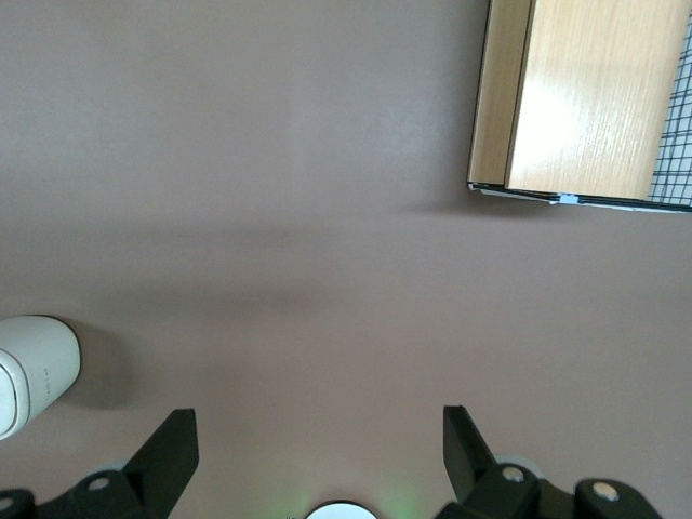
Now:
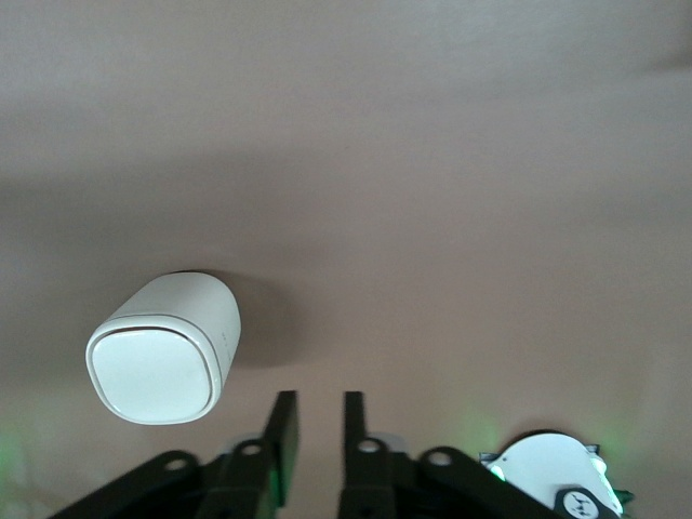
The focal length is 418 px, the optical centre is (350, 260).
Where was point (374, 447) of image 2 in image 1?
on the gripper
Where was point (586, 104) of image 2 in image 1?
[361, 228]
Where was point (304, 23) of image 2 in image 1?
[154, 145]
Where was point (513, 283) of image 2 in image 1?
[310, 360]
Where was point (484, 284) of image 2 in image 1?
[287, 358]
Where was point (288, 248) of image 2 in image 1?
[128, 307]
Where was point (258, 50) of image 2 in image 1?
[119, 159]
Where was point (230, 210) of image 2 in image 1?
[85, 271]
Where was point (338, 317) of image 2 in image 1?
[165, 371]
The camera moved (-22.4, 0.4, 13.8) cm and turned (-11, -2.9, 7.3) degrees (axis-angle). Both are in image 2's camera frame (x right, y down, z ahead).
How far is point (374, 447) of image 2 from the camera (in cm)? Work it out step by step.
In image 1: it moves with the camera, so can't triangulate
Depth ≈ 10.7 cm
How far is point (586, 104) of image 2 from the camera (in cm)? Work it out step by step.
In image 1: (361, 228)
Lens distortion: small
With the camera's turn undone = (361, 228) rotated by (11, 2.9, -7.3) degrees = (373, 142)
Disparity in x = 373 - 586 = -213 px
Pixels from centre = 373 - 350 = 23 px
Depth = (focal length * move right - pixels from centre * move ahead) / disparity = (418 * (-22.4) - 23 * 13.8) / (-213) = (-9363.2 - 317.4) / (-213) = -9680.6 / (-213) = 45.4 cm
